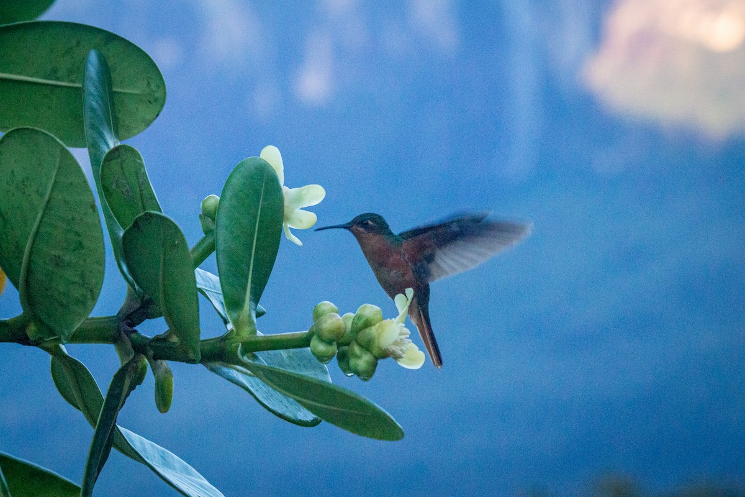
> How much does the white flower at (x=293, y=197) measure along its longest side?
4.6 cm.
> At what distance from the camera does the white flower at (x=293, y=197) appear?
49.2 cm.
